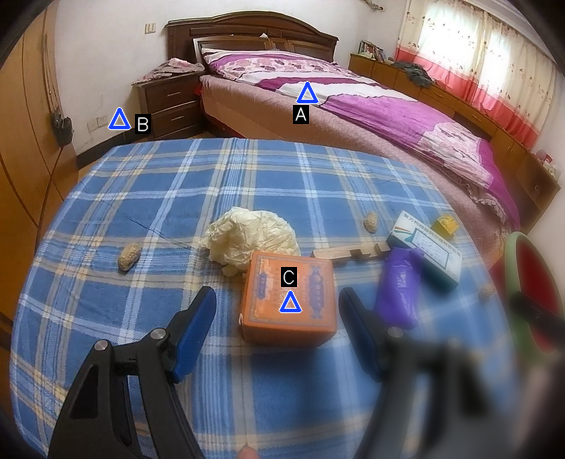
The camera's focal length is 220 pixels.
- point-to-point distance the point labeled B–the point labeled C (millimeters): 1882
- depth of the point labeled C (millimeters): 104
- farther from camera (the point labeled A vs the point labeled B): point labeled B
